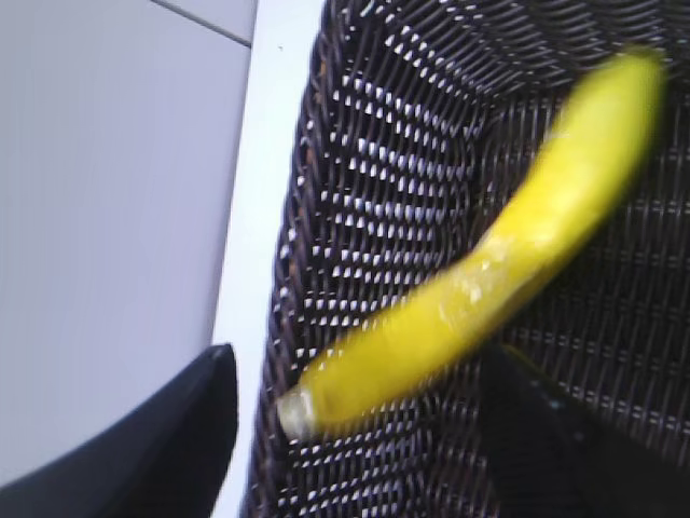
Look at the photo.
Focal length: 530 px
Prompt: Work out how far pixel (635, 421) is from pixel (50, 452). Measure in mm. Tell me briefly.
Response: Looks like 340 mm.

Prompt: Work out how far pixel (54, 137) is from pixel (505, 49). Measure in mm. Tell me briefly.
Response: Looks like 269 mm.

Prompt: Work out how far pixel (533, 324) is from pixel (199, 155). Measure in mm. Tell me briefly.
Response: Looks like 269 mm.

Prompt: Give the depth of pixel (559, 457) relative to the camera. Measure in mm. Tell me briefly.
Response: It's 82 mm away.

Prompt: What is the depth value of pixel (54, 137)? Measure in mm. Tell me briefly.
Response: Close to 330 mm.

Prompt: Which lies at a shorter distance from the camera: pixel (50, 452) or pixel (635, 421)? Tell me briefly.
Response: It's pixel (635, 421).

